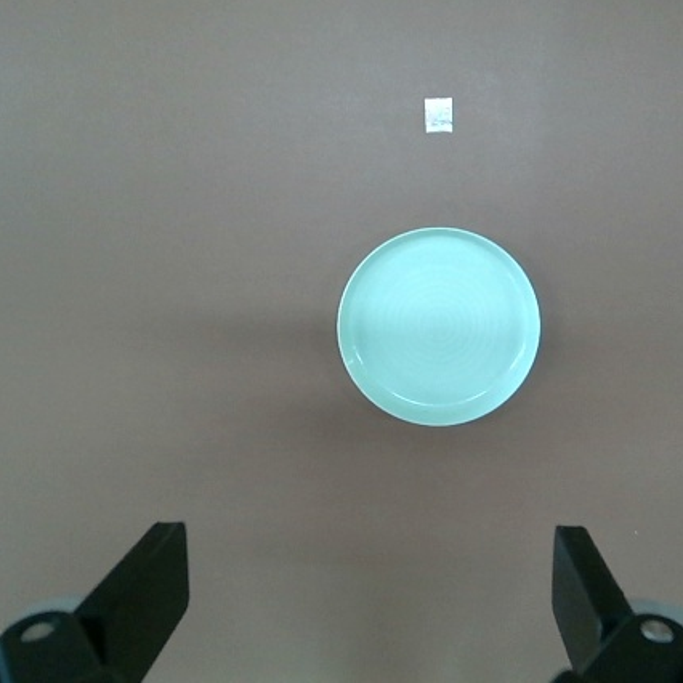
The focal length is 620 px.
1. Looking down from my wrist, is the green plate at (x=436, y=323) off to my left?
No
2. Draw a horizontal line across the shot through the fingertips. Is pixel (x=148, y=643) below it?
Yes
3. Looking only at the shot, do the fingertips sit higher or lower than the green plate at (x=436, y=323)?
Lower
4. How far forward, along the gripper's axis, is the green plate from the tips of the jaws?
42 cm
